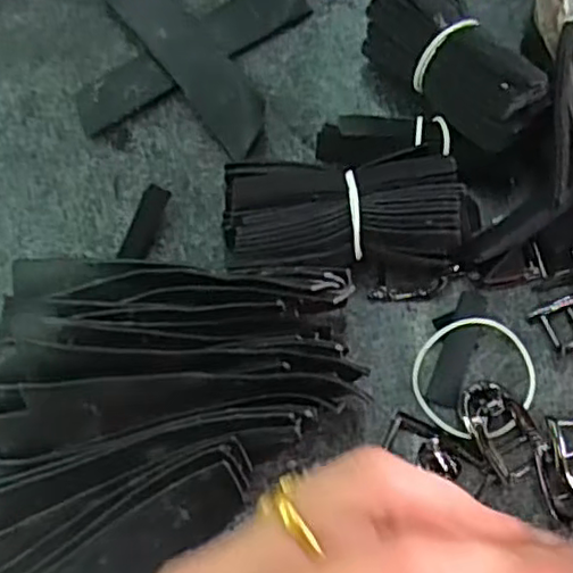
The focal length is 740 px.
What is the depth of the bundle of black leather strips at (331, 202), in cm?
29.3
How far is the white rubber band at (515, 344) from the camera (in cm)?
28.2
